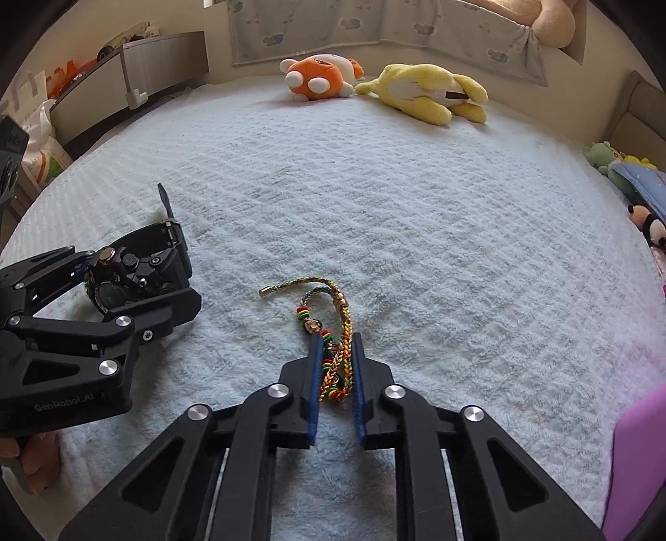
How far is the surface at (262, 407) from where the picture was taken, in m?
Approx. 0.069 metres
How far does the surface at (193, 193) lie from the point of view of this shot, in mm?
Approx. 197 millimetres
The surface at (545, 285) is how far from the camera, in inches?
Approx. 5.7 inches
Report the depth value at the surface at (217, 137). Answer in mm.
Approx. 277 millimetres
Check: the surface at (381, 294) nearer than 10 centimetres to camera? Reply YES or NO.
NO
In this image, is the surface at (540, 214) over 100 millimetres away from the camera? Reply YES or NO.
YES
